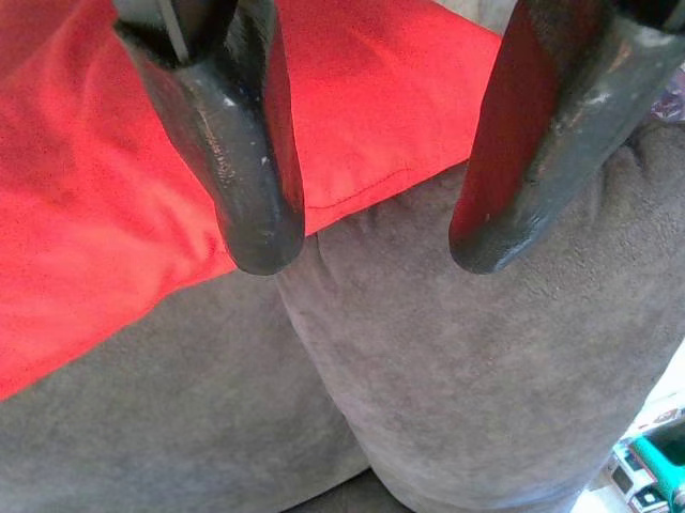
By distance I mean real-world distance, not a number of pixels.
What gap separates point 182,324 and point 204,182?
292 millimetres

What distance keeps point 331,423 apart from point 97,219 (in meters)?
0.38

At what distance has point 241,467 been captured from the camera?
46.3 cm

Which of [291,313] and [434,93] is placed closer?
[434,93]

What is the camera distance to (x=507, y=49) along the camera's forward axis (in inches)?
2.72

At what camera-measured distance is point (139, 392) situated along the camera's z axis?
1.153 ft

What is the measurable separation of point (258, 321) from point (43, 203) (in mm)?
199

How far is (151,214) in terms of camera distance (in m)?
0.17

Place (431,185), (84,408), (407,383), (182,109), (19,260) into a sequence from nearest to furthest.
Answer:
(182,109)
(19,260)
(431,185)
(407,383)
(84,408)

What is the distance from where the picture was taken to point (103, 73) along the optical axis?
0.18 meters

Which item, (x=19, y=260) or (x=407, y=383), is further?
(x=407, y=383)

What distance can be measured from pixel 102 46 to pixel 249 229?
0.17m

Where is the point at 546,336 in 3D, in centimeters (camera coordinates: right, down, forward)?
(10.8, 4.0, 22.3)

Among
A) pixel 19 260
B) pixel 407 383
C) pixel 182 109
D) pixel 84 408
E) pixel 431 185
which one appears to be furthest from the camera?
pixel 84 408

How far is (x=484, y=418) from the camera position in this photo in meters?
0.28

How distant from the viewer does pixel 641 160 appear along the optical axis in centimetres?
20.2

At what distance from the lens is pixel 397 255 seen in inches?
8.57

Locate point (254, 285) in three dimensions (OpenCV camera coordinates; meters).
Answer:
(-0.071, 0.019, 0.330)

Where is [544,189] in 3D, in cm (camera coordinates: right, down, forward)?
(3.1, -1.1, 6.5)

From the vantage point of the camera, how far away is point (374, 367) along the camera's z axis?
26.5cm

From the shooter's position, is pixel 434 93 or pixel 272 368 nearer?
pixel 434 93

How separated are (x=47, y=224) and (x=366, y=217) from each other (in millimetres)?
144
